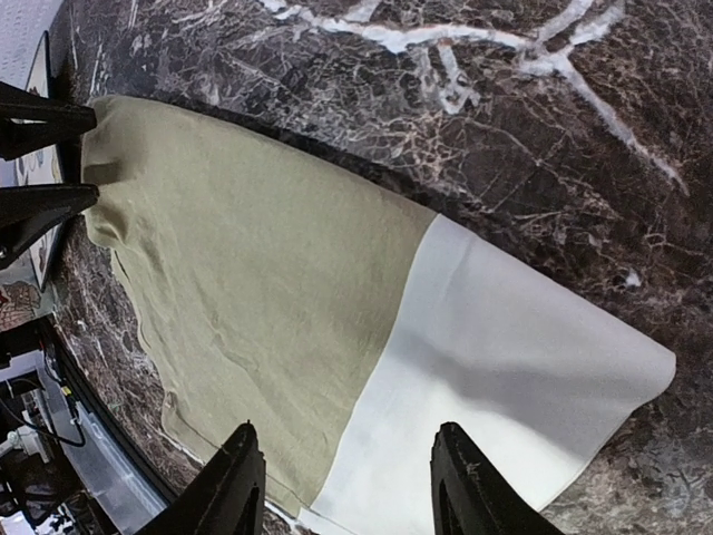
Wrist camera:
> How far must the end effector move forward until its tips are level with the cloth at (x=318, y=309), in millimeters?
approx. 47 millimeters
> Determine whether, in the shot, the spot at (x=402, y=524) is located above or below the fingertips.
below
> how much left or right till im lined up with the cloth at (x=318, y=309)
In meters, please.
0.010 meters left
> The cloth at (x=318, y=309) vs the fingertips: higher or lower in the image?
higher
